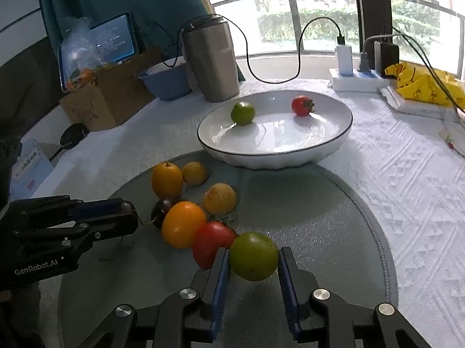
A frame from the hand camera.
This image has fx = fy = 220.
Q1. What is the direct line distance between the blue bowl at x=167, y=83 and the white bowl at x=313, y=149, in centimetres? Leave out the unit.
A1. 38.8

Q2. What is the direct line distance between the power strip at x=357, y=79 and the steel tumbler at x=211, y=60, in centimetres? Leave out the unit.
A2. 25.4

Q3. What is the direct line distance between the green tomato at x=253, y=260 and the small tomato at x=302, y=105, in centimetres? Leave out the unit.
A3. 21.5

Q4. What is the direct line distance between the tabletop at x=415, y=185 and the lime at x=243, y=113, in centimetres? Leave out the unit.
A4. 21.3

